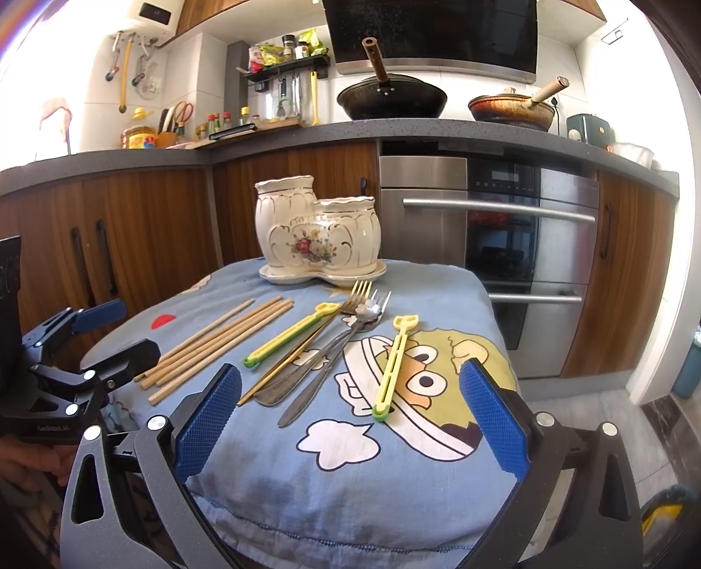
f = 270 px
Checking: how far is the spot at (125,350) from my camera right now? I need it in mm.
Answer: Roughly 109 mm.
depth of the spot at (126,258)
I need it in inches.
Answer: Depth: 16.6 in.
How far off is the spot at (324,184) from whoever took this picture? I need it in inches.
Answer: The depth is 23.9 in.
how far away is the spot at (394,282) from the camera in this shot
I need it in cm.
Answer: Estimated at 37.2 cm.
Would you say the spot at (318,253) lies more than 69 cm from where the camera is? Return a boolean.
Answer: false
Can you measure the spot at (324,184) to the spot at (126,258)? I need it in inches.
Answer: approx 19.2 in
